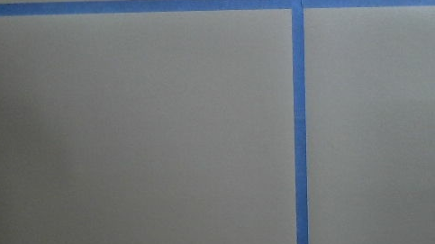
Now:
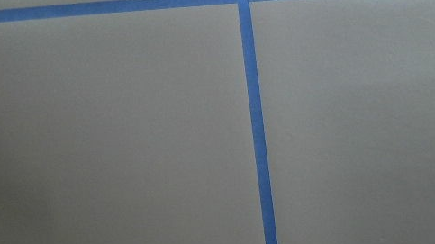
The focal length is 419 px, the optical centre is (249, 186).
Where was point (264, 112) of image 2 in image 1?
[307, 120]
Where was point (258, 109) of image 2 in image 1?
[301, 117]
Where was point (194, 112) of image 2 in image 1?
[239, 116]
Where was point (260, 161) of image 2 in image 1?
[299, 169]
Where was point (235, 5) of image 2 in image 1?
[289, 11]
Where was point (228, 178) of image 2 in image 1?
[266, 183]
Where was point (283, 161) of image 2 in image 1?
[321, 171]
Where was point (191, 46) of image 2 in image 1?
[241, 50]
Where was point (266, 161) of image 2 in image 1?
[305, 169]
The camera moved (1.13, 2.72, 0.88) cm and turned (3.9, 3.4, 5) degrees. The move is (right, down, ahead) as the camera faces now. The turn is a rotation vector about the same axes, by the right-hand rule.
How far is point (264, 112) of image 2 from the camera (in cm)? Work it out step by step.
Match in image 1: (307, 120)
Lens distortion: small
Without the rotation = (307, 120) rotated by (-3.9, -3.4, -5) degrees = (277, 146)
Disparity in y = 146 - 112 = 34 px
Pixels from centre = 146 - 186 = -40 px
Depth = (focal length * move down - pixels from centre * move ahead) / disparity = (419 * 2.72 - (-40) * 0.88) / 34 = (1139.68 - (-35.2)) / 34 = 1174.88 / 34 = 34.6 cm
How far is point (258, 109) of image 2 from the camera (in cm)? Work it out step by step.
Match in image 1: (301, 117)
Lens distortion: small
Without the rotation = (301, 117) rotated by (-3.9, -3.4, -5) degrees = (271, 143)
Disparity in y = 143 - 109 = 34 px
Pixels from centre = 143 - 186 = -43 px
Depth = (focal length * move down - pixels from centre * move ahead) / disparity = (419 * 2.72 - (-43) * 0.88) / 34 = (1139.68 - (-37.84)) / 34 = 1177.52 / 34 = 34.6 cm
